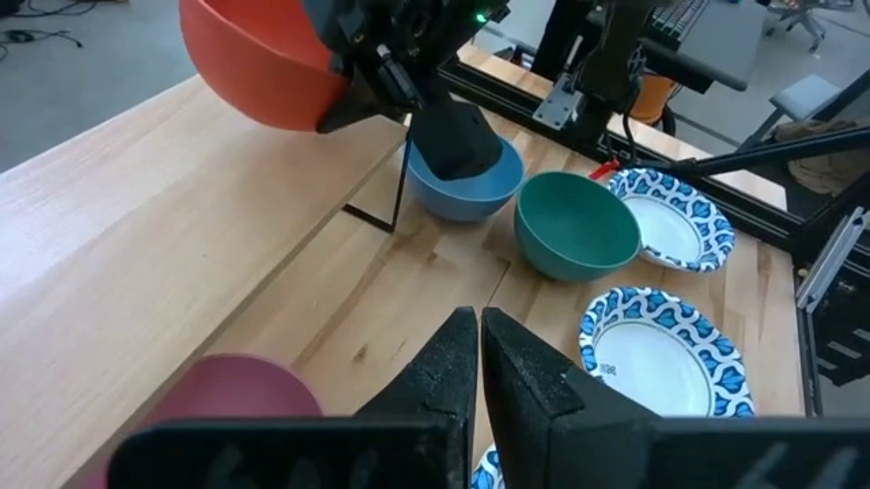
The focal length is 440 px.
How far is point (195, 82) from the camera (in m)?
0.391
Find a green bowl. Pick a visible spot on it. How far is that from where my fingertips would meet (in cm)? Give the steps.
Where the fingertips would meet: at (479, 325), depth: about 11.0 cm
Green bowl: at (575, 224), depth: about 55.6 cm
Forward = object depth - fingertip depth = 55.6 - 11.0 = 44.6 cm
Right of the fingertips: about 16.3 cm
Down from the fingertips: about -4.9 cm
Distance = sqrt(forward^2 + right^2 + down^2) = sqrt(44.6^2 + 16.3^2 + (-4.9)^2) = 47.7 cm
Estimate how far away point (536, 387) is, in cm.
6.6
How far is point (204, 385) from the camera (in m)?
0.326
